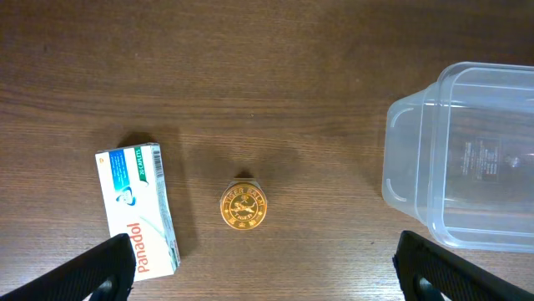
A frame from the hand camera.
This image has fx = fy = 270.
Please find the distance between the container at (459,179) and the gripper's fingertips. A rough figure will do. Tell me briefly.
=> 29 centimeters in a straight line.
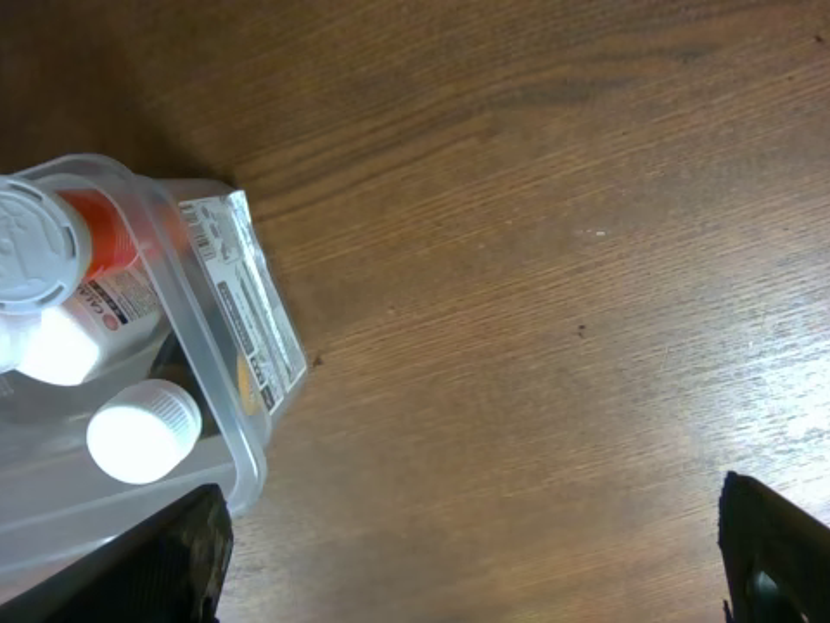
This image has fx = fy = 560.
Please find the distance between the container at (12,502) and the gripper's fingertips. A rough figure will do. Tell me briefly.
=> 29 centimeters in a straight line.
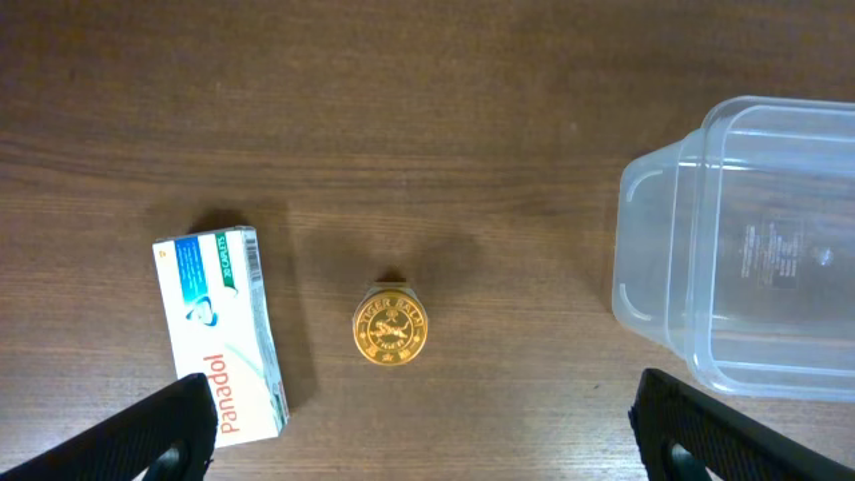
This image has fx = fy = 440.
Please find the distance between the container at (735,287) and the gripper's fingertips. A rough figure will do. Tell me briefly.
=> 29 centimeters in a straight line.
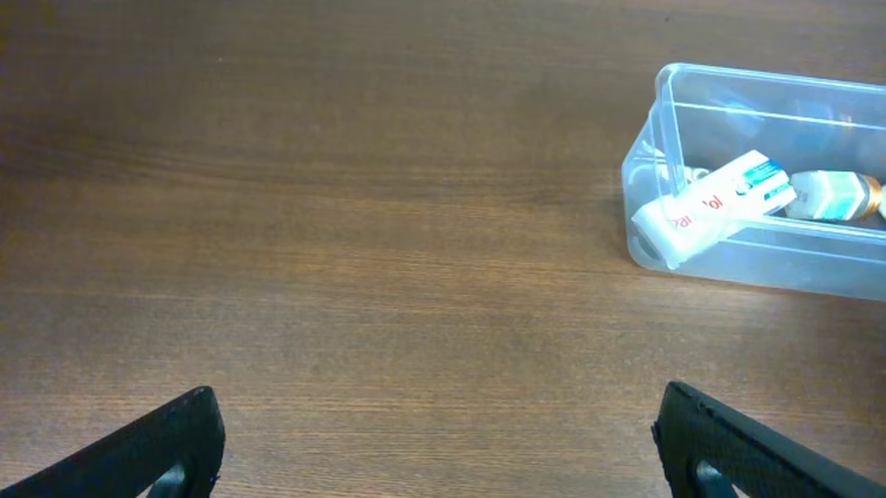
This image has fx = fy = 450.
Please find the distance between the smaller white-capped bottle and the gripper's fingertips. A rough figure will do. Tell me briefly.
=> 41 centimeters in a straight line.
